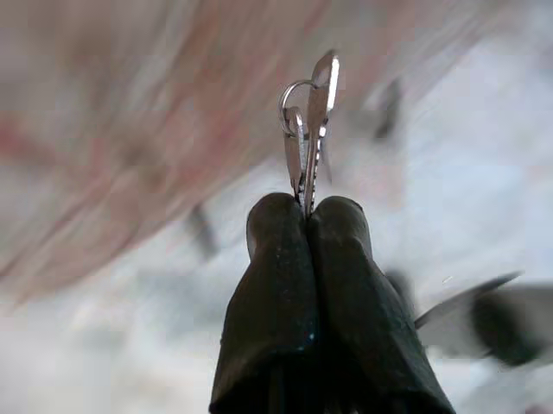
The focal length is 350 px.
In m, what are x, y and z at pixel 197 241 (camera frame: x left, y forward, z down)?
(0.170, 0.723, 0.075)

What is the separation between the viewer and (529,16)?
105.7 cm

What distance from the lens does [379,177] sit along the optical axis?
83.5 centimetres

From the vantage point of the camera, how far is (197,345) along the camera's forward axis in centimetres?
68.9

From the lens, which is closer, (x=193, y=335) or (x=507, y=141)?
(x=193, y=335)

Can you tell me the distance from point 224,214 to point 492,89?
0.842 metres

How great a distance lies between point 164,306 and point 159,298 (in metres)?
0.019

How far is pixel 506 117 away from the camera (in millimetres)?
978

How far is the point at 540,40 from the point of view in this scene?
3.443 ft

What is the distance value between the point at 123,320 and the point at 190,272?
6.04 inches

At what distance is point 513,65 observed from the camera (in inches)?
39.99

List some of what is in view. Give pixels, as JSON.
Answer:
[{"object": "held keys", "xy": [309, 120]}]

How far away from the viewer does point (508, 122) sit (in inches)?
38.46

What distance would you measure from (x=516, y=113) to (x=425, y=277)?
1.905 ft

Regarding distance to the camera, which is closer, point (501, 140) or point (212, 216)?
point (212, 216)

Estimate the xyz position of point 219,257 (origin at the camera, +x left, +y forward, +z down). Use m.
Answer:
(0.124, 0.727, 0.108)

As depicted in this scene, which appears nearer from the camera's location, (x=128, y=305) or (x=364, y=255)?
(x=364, y=255)

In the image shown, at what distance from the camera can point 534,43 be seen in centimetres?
104.3
